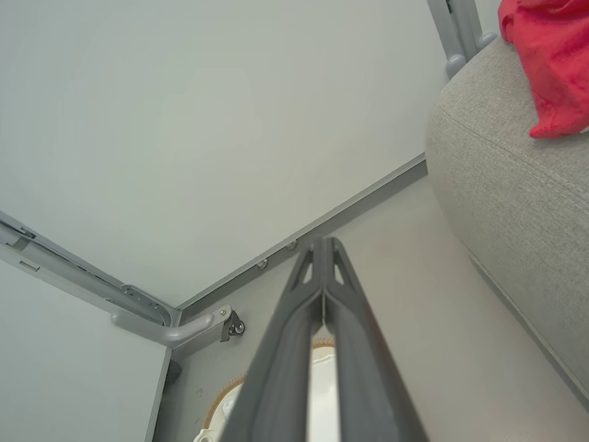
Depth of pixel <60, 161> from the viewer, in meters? It's about 0.62 m away.
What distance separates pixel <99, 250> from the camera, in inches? 30 in.
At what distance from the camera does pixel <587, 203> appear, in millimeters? Around 175 mm.
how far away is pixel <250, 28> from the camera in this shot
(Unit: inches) 20 in.
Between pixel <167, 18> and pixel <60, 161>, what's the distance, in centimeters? About 36 cm apart.
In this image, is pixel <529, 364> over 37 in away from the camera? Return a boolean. False
